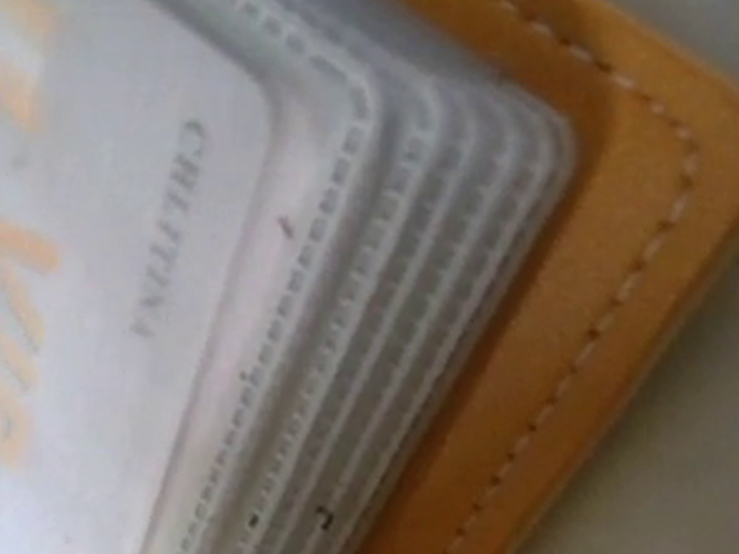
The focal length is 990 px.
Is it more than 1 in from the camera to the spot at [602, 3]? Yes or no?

Yes

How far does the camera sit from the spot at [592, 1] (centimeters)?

6.5

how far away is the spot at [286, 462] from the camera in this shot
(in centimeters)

7.3

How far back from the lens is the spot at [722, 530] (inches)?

2.8

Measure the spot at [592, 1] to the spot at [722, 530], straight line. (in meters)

0.037

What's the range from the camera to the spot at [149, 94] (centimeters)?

7.0

